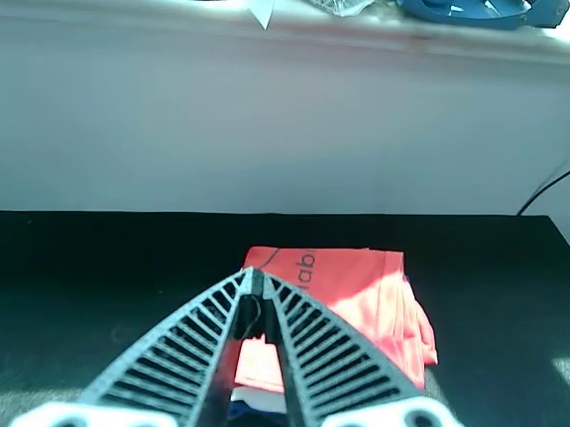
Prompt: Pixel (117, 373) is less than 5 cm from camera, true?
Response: nope

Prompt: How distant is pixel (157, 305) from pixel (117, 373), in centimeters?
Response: 40.0 cm

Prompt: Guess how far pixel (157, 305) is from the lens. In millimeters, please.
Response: 473 mm

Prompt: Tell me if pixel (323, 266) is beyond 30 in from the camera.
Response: nope

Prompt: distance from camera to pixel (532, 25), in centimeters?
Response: 44.7 cm

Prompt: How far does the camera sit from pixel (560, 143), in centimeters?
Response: 54.0 cm

